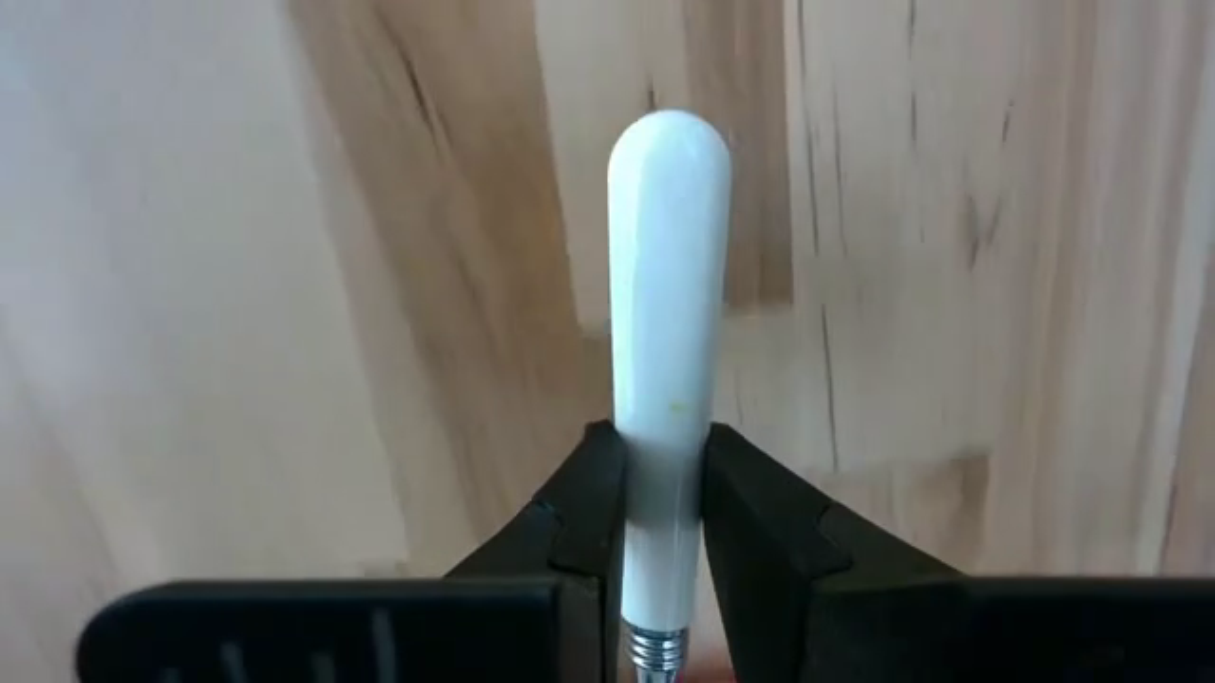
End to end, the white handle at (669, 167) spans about 0.084 m.
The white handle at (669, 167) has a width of 0.015 m.
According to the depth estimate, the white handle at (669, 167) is 0.088 m from the camera.
